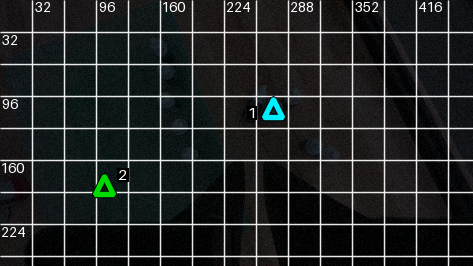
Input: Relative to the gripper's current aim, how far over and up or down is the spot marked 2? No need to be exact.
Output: 17 cm left / 11 cm down
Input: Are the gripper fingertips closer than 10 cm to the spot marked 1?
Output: Nope
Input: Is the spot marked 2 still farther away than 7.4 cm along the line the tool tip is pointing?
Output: Yep
